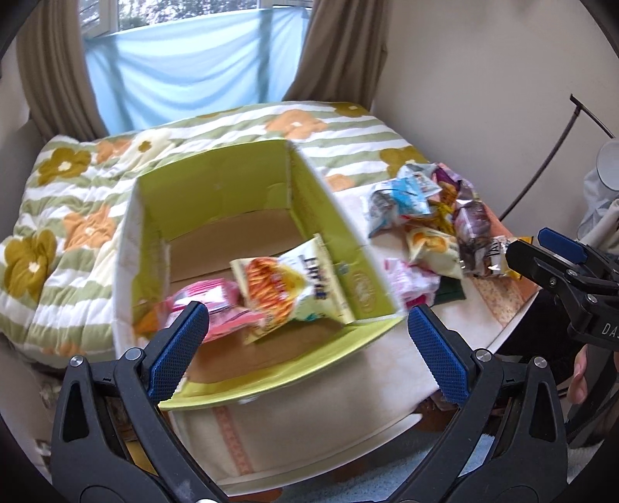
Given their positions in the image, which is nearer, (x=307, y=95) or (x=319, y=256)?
(x=319, y=256)

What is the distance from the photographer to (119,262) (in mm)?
190

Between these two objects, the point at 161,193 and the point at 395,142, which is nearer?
the point at 161,193

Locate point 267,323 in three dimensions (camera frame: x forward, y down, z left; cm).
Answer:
(24.7, 9.4, 4.5)

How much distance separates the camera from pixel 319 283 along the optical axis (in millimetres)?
257

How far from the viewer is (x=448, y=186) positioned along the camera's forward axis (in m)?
0.420

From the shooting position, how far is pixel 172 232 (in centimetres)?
33.7

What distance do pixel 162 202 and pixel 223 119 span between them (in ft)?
2.753

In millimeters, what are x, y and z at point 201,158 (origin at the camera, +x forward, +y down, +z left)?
(306, -115, 156)

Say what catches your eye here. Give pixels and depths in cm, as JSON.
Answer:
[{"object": "cardboard box", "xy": [248, 186], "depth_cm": 36.5}, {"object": "pink bag", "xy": [217, 306], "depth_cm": 22.2}]

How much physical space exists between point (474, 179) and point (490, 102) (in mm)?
359

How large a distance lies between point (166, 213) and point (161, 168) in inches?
2.79

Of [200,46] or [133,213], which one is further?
[200,46]

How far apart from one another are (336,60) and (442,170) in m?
1.112

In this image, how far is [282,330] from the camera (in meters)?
0.280

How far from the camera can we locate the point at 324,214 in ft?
0.964

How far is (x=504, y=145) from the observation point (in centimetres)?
65.1

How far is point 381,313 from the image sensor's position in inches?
8.51
